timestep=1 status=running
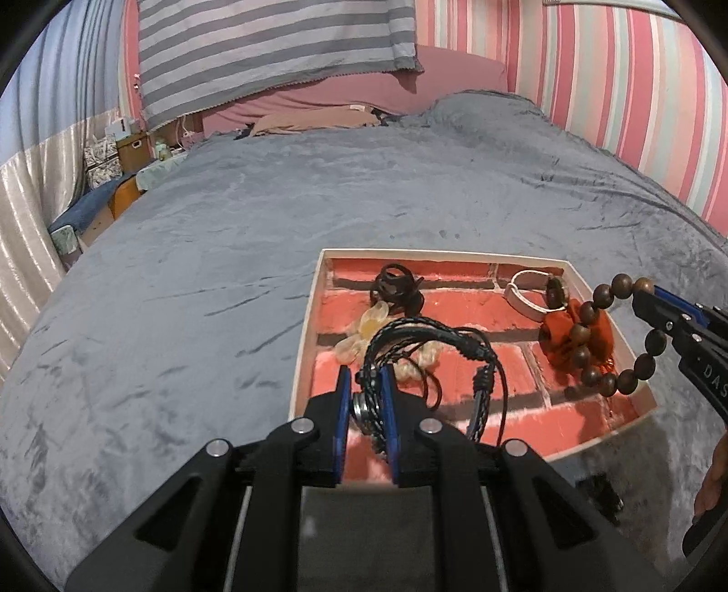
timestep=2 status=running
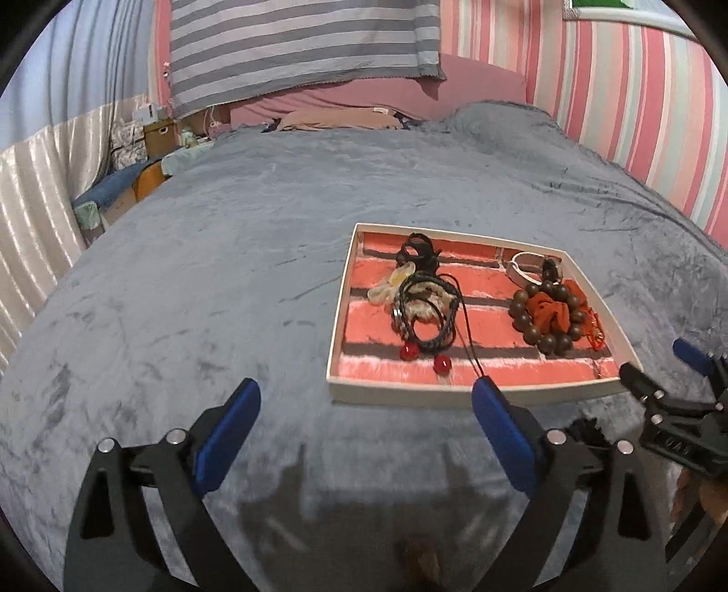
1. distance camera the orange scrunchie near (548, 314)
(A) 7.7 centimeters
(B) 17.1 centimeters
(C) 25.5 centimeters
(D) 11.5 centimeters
C
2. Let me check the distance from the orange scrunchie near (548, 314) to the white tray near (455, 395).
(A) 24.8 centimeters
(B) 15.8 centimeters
B
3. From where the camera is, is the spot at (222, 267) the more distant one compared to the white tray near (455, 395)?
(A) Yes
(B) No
A
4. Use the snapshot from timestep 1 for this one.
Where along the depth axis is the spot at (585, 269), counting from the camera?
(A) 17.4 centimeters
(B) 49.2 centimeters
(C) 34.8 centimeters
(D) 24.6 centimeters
C
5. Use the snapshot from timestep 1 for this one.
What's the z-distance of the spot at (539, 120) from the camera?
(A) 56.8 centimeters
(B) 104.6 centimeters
B
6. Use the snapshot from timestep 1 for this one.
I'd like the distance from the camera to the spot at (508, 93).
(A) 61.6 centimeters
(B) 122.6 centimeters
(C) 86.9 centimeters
B
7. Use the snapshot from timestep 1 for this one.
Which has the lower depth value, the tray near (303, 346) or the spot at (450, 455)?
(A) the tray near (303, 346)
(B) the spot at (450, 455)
B
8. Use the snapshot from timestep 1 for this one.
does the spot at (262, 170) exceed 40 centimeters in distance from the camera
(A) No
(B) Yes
B
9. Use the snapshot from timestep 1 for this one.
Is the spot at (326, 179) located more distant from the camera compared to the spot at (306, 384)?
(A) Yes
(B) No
A
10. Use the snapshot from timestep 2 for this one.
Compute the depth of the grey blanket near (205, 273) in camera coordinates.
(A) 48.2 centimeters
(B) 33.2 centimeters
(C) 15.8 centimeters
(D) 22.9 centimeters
B
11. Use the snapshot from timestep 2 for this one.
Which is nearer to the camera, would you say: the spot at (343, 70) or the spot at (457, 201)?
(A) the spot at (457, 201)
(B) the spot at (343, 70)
A
